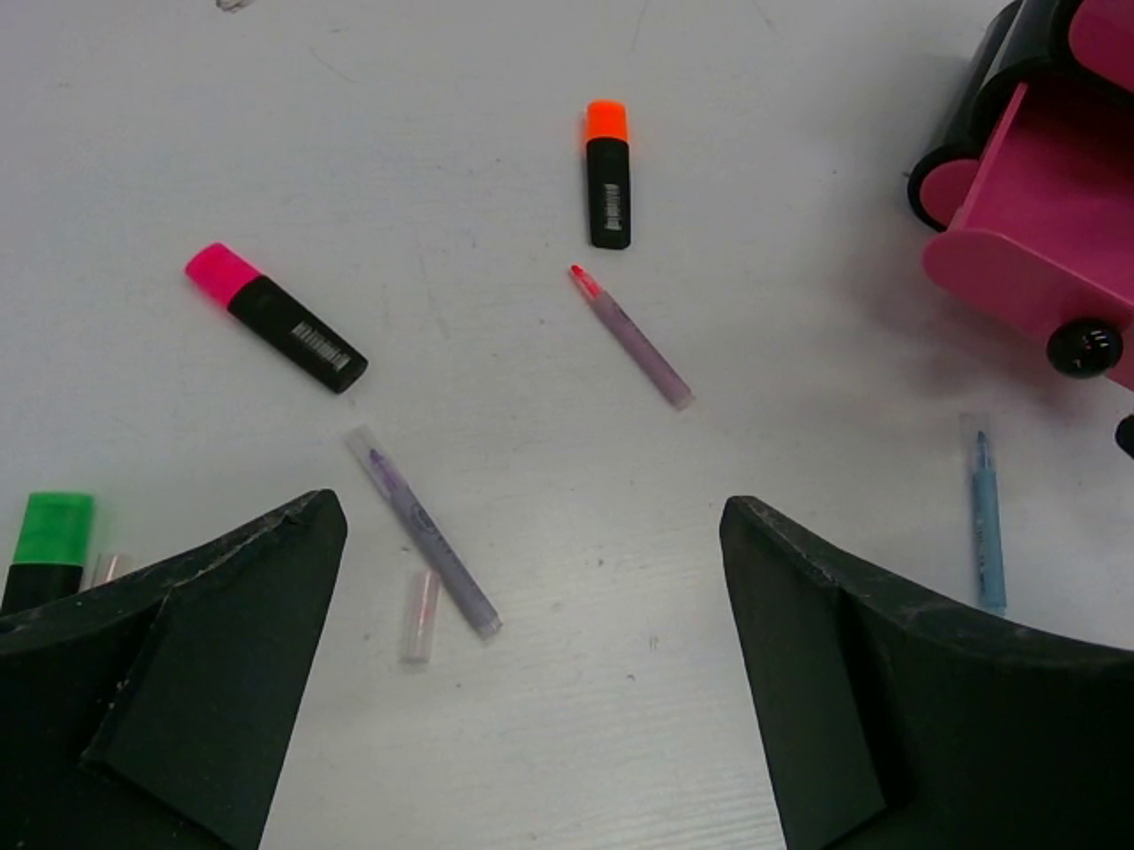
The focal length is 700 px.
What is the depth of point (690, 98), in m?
0.478
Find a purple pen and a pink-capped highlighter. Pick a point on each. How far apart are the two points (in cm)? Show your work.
Purple pen: pixel (647, 358), depth ≈ 38.5 cm
Pink-capped highlighter: pixel (231, 282), depth ≈ 35.3 cm
Difference across the image ≈ 21.9 cm
Depth difference = 38.5 - 35.3 = 3.2 cm
Distance = √(difference across the image² + depth difference²) = √(21.9² + 3.2²) = 22.1 cm
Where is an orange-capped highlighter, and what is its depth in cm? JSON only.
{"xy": [608, 128], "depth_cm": 43.3}
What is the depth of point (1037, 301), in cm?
34.8
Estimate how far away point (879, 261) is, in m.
0.447
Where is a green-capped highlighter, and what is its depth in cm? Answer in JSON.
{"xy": [45, 574], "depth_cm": 28.9}
